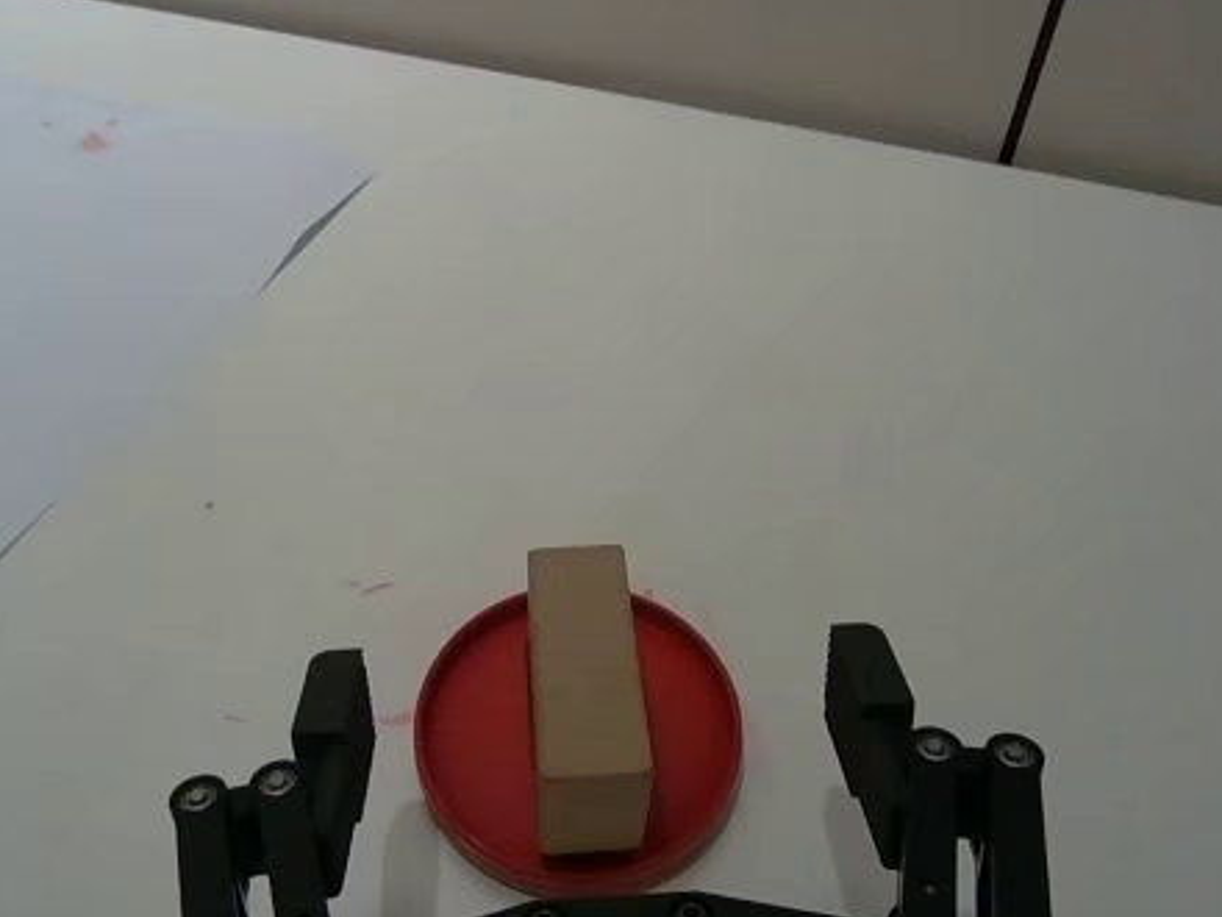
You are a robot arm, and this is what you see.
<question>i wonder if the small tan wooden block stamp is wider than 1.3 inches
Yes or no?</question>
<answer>No</answer>
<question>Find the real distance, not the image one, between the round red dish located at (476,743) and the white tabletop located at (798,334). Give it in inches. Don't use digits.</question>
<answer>Six inches</answer>
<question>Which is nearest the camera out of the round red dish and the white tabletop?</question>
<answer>The round red dish</answer>
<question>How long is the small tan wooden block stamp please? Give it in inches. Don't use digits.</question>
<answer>Two inches</answer>
